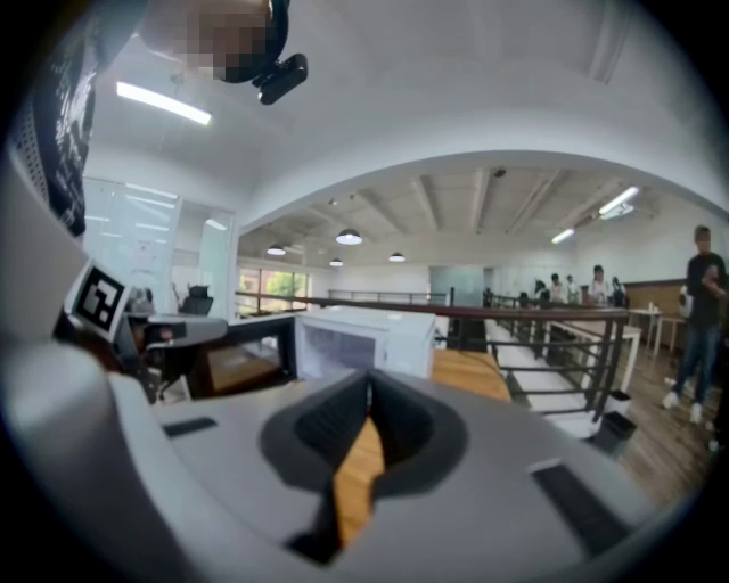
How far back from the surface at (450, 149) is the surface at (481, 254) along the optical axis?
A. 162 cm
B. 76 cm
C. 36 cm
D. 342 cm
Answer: D
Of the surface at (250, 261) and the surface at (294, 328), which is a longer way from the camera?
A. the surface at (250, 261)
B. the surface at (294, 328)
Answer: A
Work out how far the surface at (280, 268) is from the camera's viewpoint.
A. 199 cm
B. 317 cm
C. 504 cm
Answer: C
